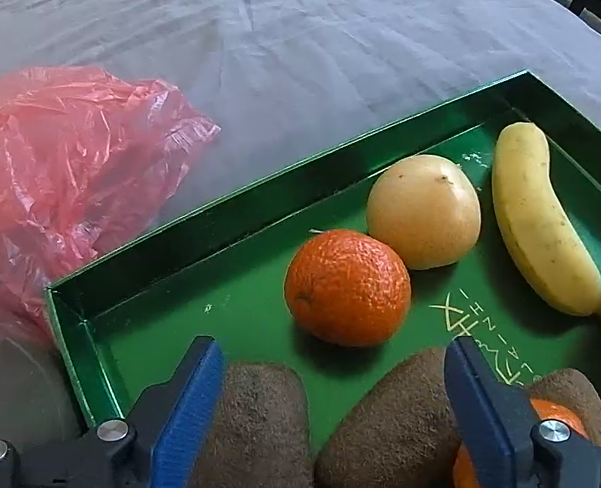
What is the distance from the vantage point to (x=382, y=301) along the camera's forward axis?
0.149m

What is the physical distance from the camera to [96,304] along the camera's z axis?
17.7cm

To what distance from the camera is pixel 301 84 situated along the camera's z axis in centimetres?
25.7

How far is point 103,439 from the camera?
0.074m

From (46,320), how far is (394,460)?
146 millimetres

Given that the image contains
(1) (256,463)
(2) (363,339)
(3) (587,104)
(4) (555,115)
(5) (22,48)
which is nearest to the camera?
(1) (256,463)

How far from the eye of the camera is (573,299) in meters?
0.163

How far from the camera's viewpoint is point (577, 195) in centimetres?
21.9

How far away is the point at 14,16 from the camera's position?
36.1cm

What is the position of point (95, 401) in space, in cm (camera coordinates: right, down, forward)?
(-7.7, 5.8, 14.1)

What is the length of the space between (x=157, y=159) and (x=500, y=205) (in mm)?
169

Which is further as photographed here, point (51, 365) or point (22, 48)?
point (22, 48)

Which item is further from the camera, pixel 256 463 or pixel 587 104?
pixel 587 104

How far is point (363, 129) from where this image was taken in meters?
0.236

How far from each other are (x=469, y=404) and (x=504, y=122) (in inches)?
8.51

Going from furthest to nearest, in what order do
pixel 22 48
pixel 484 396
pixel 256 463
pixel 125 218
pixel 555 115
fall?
pixel 22 48, pixel 555 115, pixel 125 218, pixel 256 463, pixel 484 396

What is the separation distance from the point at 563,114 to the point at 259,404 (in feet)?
0.789

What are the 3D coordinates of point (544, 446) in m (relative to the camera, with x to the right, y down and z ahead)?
(0.046, 0.039, 0.067)

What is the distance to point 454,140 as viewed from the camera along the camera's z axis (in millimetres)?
238

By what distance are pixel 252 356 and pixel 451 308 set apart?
0.089m

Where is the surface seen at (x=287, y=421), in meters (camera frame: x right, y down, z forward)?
(-0.005, 0.056, 0.128)

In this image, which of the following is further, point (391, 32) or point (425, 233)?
point (391, 32)

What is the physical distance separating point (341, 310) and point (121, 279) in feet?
0.316
